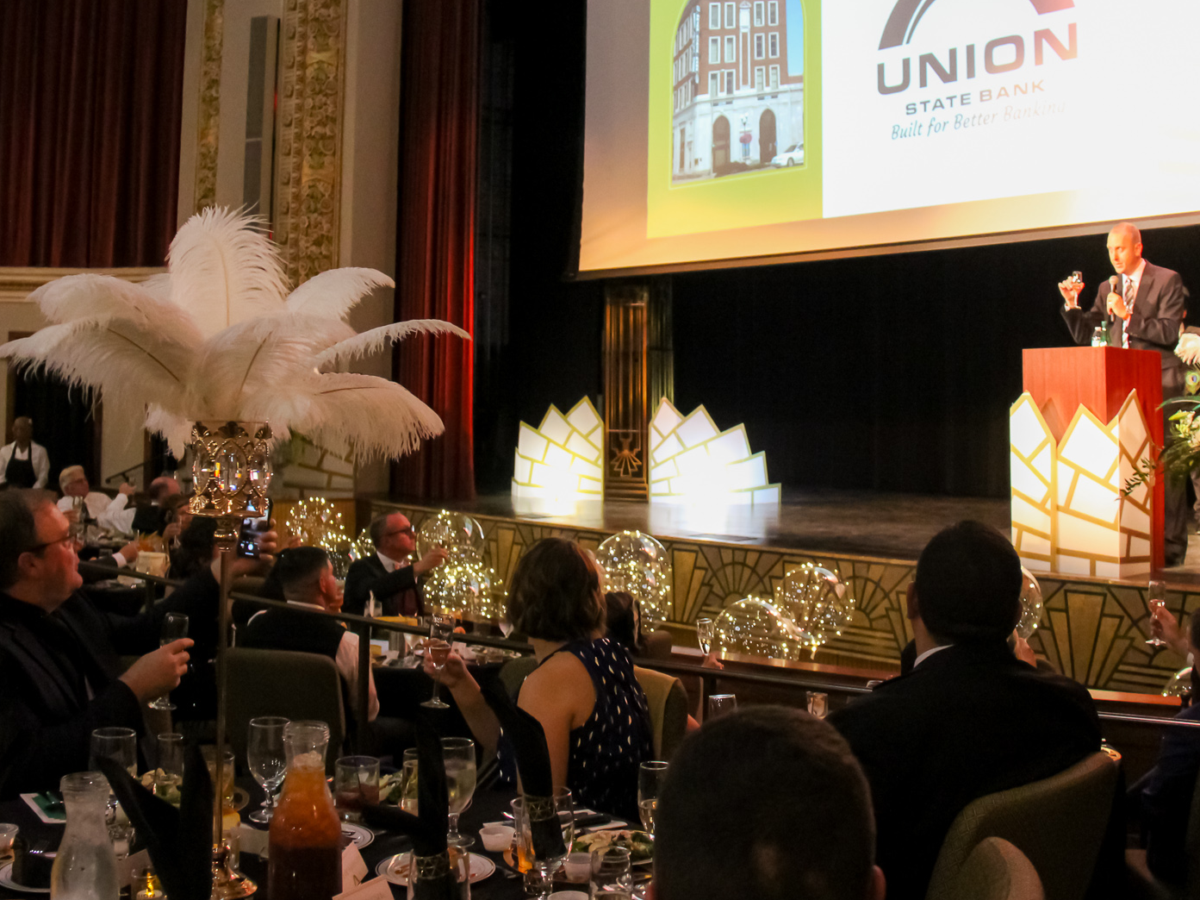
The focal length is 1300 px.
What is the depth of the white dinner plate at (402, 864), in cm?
184.2
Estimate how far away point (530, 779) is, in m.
1.822
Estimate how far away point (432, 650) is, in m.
2.302
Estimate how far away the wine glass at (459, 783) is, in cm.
196.9
